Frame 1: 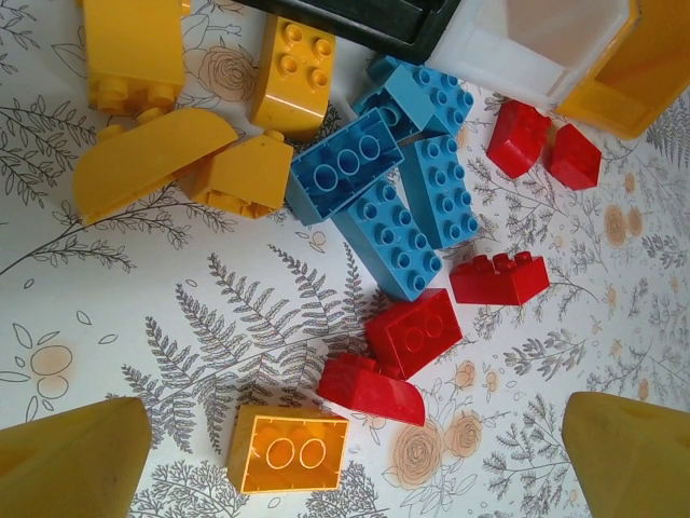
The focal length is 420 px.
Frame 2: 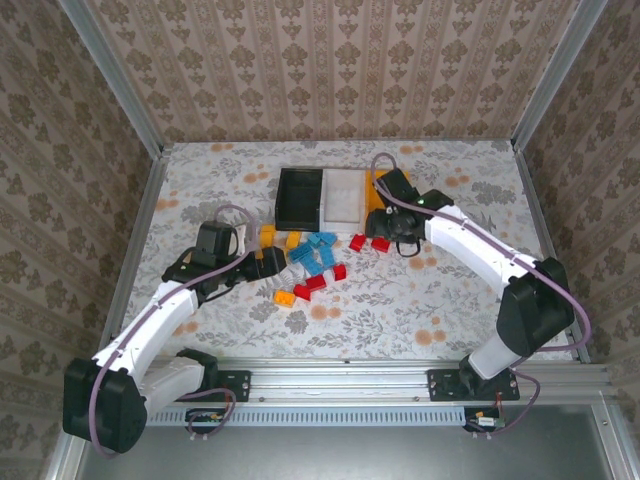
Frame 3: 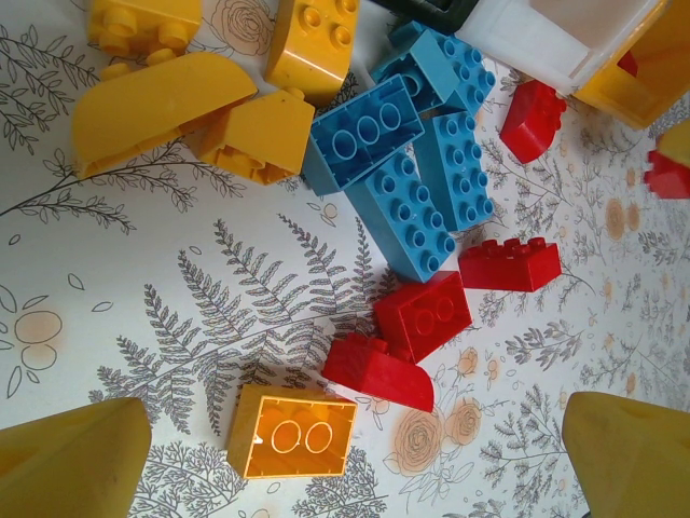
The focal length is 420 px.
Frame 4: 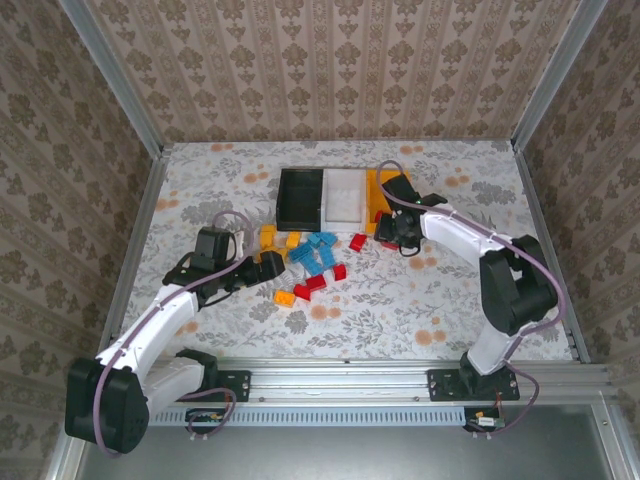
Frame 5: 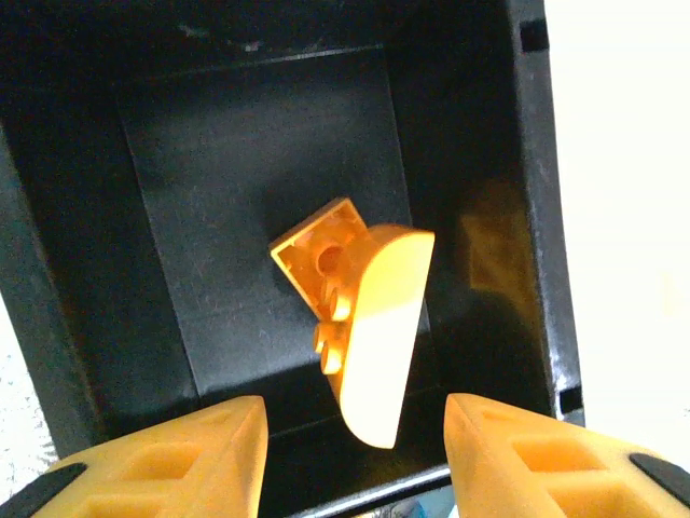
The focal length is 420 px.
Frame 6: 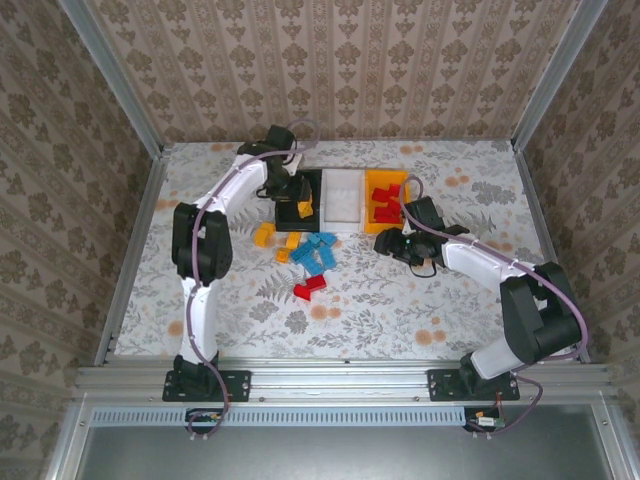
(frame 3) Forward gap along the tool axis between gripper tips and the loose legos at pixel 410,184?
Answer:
Around 13.9 cm forward.
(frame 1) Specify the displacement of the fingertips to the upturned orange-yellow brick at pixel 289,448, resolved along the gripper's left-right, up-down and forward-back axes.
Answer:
You'd move 2.8 cm to the left, 8.4 cm down and 6.0 cm forward.
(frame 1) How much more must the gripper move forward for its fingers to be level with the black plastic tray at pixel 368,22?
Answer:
16.1 cm along the approach axis.
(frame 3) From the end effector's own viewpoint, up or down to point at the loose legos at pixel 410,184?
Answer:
Looks like up.
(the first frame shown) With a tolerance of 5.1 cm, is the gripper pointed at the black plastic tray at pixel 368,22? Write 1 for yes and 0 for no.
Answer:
0
